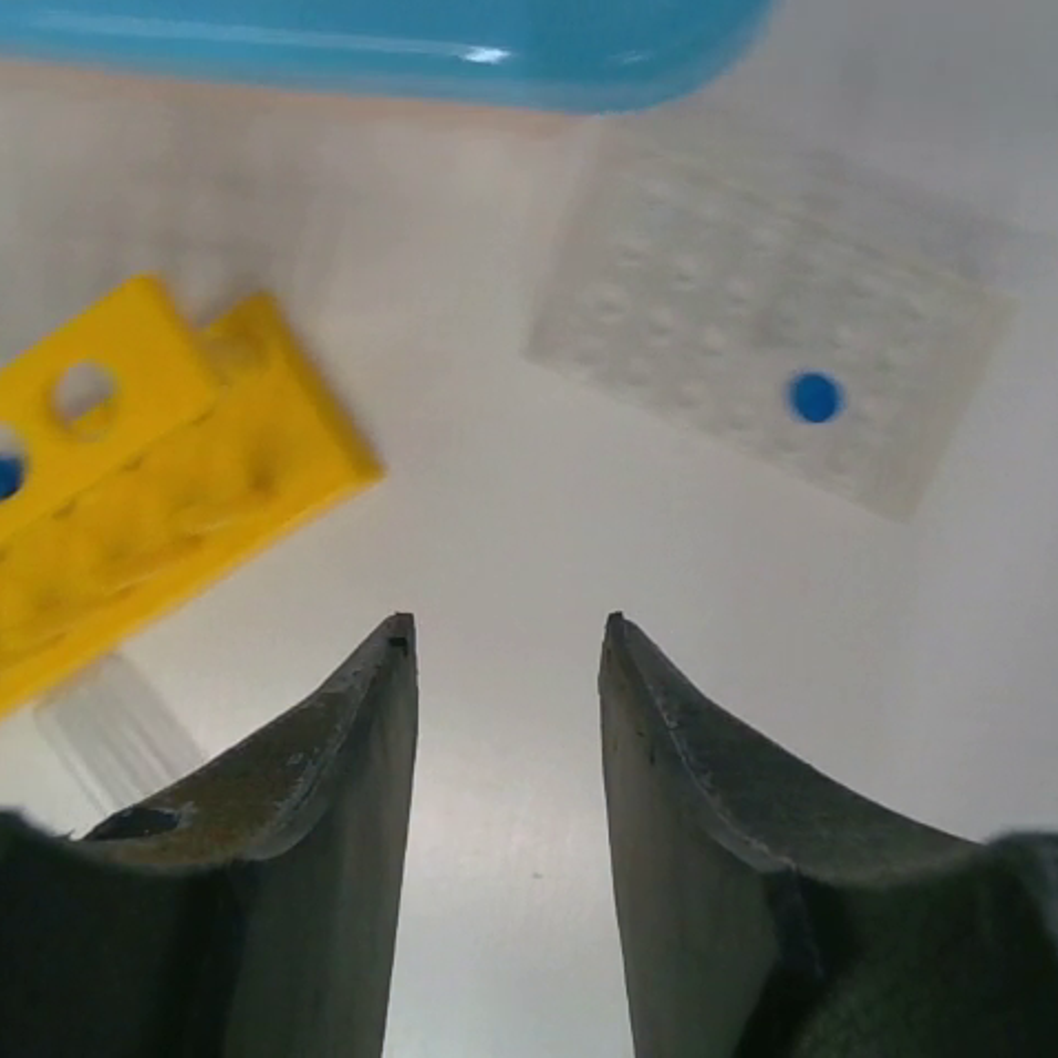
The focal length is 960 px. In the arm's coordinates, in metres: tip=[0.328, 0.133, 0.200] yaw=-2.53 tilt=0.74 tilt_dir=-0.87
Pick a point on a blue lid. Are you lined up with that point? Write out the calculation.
Blue lid: at (547, 52)
Where the gripper would land if it went straight down: (556, 489)
Gap right in the image ≈ 0.004 m
Gap up in the image ≈ 0.101 m
Image right, in the arm's axes = (cos(yaw), sin(yaw)) = (cos(-2.53), sin(-2.53)) = (-0.819, -0.574)
Image up, in the arm's axes = (-sin(yaw), cos(yaw)) = (0.574, -0.819)
Move = gap right * image right + gap up * image up = 0.004 * (-0.819, -0.574) + 0.101 * (0.574, -0.819) = (0.055, -0.085) m
Target = tip + move = (0.328, 0.133) + (0.055, -0.085) = (0.383, 0.048) m
Distance to move = sqrt(0.055^2 + (-0.085)^2) = 0.101 m
Lined up (within 0.02 m)? 0.101 >= 0.02, so no
